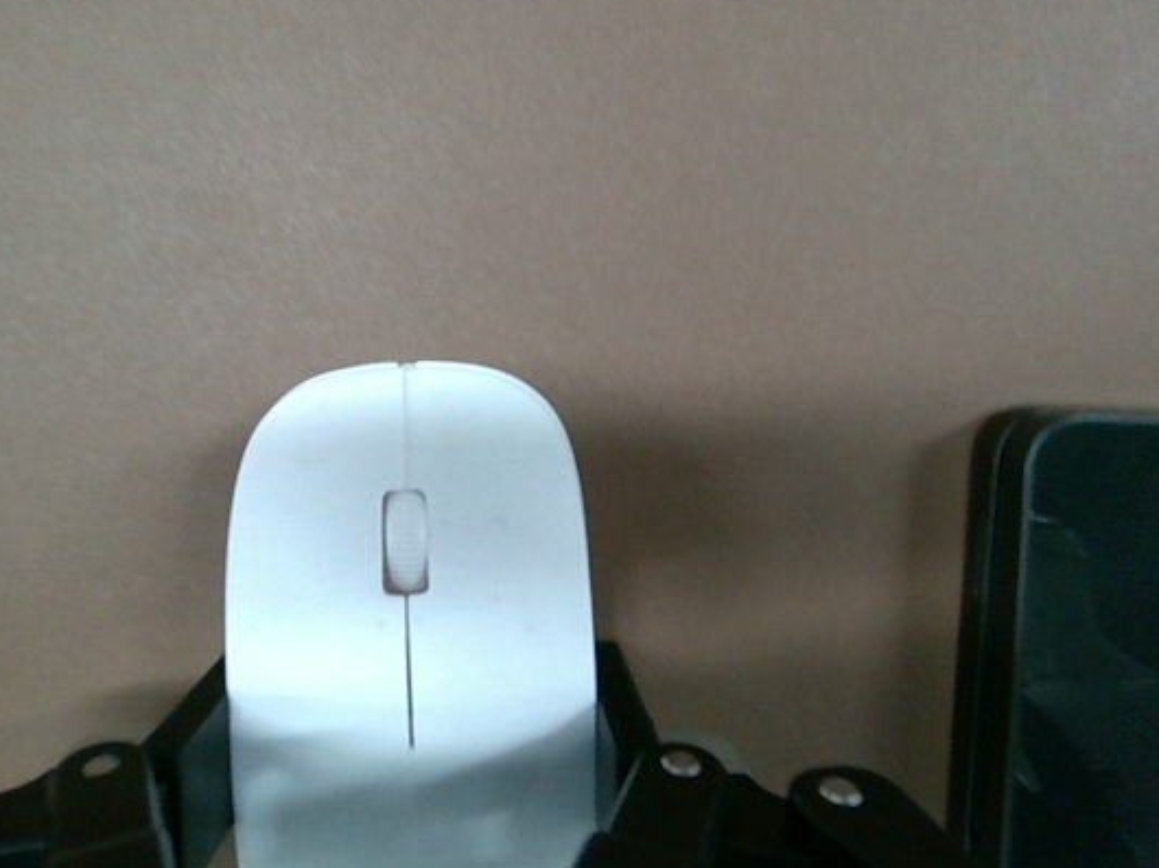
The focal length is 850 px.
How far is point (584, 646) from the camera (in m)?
0.132
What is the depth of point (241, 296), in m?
0.146
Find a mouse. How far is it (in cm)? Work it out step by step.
Location: (414, 641)
Endpoints: (226, 618), (591, 618)
Size in the image = 591 - 226 = 365 px
Real size ≈ 5.7 cm
Distance from the camera = focal length · real size / size in the image = 850 · 5.7 / 365 = 13.3 cm
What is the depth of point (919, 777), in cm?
15.1
